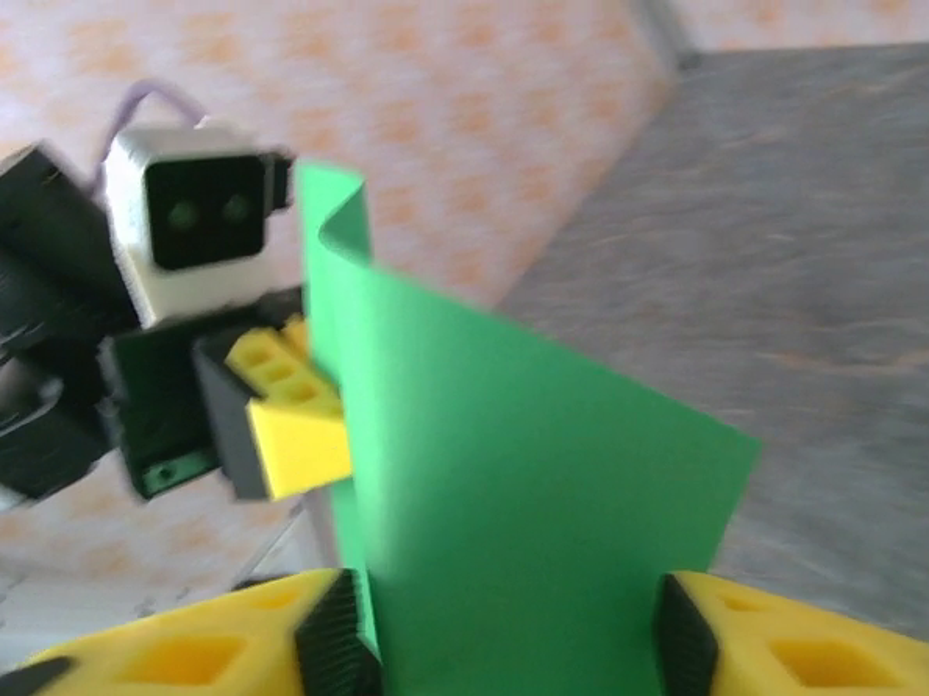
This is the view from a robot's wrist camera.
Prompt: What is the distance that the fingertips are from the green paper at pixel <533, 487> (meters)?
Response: 0.020

